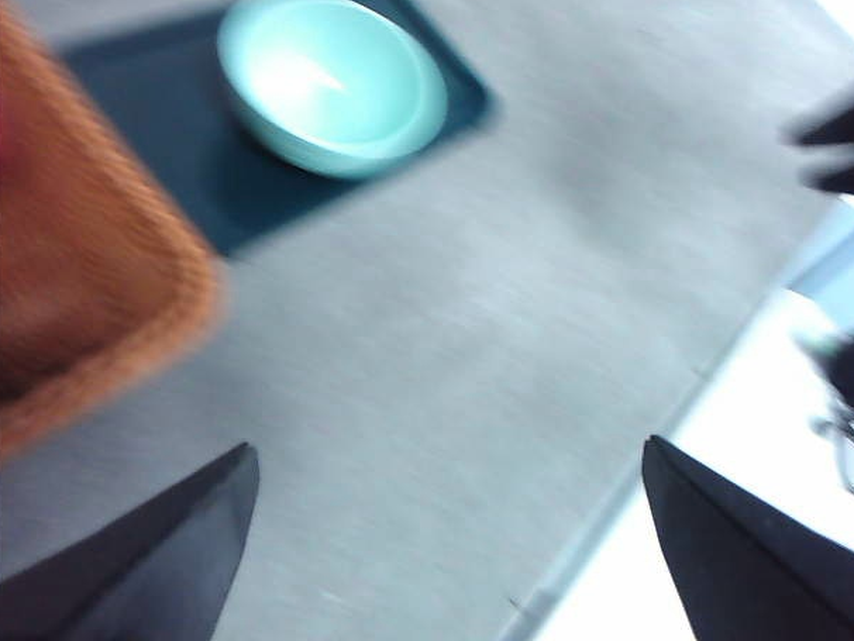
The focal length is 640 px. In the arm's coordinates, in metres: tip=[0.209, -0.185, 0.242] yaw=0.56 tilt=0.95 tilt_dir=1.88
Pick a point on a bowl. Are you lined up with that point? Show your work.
Bowl: pixel (334, 88)
Going straight down, the gripper lands at: (302, 601)
Gap right in the image ~ -0.020 m, after correcting for the viewing angle (in raw pixels, the point is right of the landing spot)
Gap up in the image ~ 0.311 m
Image right, in the arm's axes = (cos(yaw), sin(yaw)) = (cos(0.56), sin(0.56)) = (0.847, 0.531)
Image up, in the arm's axes = (-sin(yaw), cos(yaw)) = (-0.531, 0.847)
Move = gap right * image right + gap up * image up = -0.020 * (0.847, 0.531) + 0.311 * (-0.531, 0.847) = (-0.182, 0.253) m
Target = tip + move = (0.209, -0.185) + (-0.182, 0.253) = (0.027, 0.068) m
Length of the move = sqrt((-0.182)**2 + 0.253**2) = 0.312 m
Lined up (within 0.02 m)? 0.312 >= 0.02, so no
